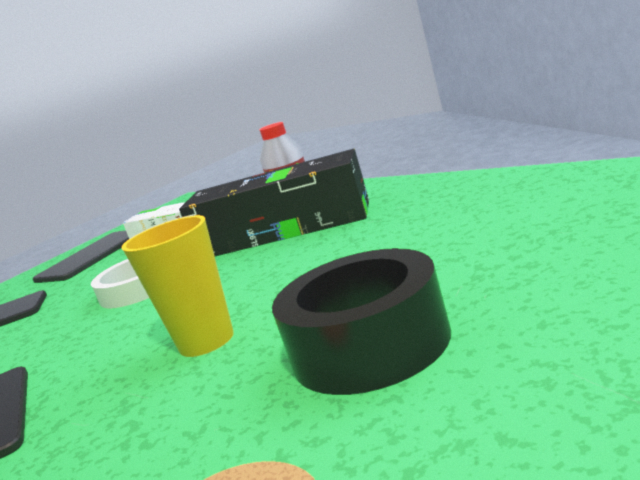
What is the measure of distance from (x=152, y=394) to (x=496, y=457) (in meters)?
0.263

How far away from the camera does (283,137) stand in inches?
30.81

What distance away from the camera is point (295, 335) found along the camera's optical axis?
39.9cm

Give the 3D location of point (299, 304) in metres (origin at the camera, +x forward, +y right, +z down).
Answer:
(0.439, -0.014, 0.043)

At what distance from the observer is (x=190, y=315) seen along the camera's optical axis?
49.8cm

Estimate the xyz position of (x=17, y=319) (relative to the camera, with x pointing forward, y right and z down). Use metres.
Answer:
(0.743, -0.343, 0.090)

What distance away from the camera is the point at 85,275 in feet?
2.767

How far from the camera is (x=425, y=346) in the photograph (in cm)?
39.7

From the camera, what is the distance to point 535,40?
367.3cm

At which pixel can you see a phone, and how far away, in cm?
(83, 258), 89.8 cm

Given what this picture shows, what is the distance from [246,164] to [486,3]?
2493 millimetres

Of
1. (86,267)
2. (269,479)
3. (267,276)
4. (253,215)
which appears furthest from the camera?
(86,267)

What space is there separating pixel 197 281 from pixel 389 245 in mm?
202

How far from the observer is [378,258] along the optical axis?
1.504ft

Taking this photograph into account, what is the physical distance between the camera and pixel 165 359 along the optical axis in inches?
20.67

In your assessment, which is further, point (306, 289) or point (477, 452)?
point (306, 289)

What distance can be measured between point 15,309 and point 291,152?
37.0 centimetres

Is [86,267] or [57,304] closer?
[57,304]

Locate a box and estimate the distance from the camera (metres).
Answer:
(282, 203), 0.718 metres
